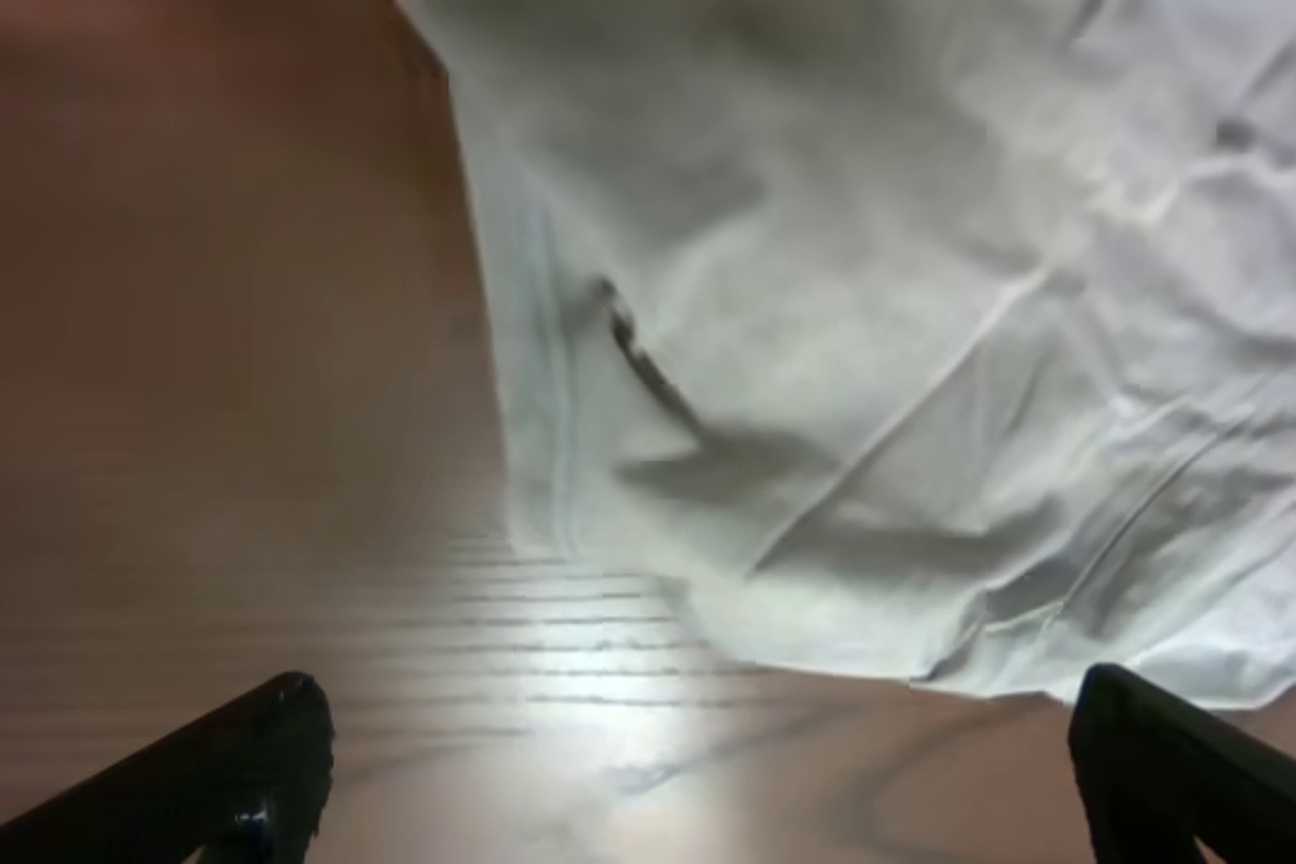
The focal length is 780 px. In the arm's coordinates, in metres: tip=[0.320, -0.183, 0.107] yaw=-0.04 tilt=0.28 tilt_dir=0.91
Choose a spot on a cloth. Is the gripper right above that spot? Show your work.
Cloth: at (963, 267)
Spot straight below the gripper: (609, 462)
Offset right in the image ≈ 0.094 m
Offset up in the image ≈ 0.051 m
Image right, in the arm's axes = (cos(yaw), sin(yaw)) = (cos(-0.04), sin(-0.04)) = (0.999, -0.040)
Image up, in the arm's axes = (-sin(yaw), cos(yaw)) = (0.040, 0.999)
Move = offset right × image right + offset up × image up = 0.094 × (0.999, -0.040) + 0.051 × (0.040, 0.999) = (0.096, 0.047) m
New position = tip + move = (0.320, -0.183) + (0.096, 0.047) = (0.416, -0.136) m
Distance to move = √(0.096² + 0.047²) = 0.107 m
Lined up (within 0.02 m)? 0.107 ≥ 0.02, so no
